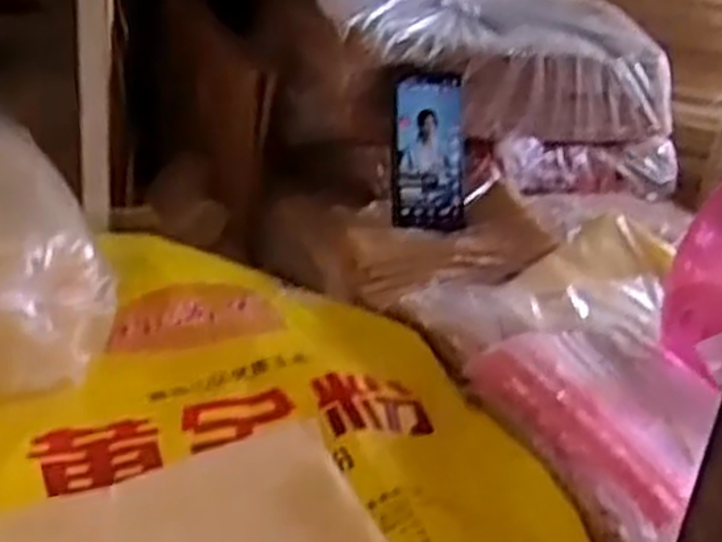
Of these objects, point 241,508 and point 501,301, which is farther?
point 501,301

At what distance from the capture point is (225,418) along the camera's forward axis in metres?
0.683

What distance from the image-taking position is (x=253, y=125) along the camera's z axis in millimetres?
974

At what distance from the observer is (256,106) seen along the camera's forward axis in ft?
3.168

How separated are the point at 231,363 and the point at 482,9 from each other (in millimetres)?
560

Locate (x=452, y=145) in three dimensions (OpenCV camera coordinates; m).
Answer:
(0.091, -0.125, 0.949)

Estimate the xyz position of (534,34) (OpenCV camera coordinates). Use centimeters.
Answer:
(18.7, -25.5, 102.4)

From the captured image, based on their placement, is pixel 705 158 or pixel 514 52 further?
pixel 705 158

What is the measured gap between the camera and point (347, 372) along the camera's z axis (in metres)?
0.724

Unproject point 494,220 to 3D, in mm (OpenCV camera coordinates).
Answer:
(130, -49, 927)

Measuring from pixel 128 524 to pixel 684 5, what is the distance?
1224 millimetres

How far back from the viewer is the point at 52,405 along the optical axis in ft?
2.242

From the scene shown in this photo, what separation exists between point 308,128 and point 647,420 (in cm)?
44.4

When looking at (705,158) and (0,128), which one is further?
(705,158)

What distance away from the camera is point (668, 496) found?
23.28 inches

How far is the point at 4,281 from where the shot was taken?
0.649 m

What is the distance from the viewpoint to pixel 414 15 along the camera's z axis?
104.2cm

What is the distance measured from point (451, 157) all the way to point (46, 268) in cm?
43.4

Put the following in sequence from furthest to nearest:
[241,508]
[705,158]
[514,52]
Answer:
[705,158]
[514,52]
[241,508]

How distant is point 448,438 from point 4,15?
877 millimetres

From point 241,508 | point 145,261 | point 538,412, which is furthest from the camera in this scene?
point 145,261

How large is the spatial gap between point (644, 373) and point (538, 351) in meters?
0.088

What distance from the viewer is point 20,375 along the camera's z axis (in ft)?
2.274
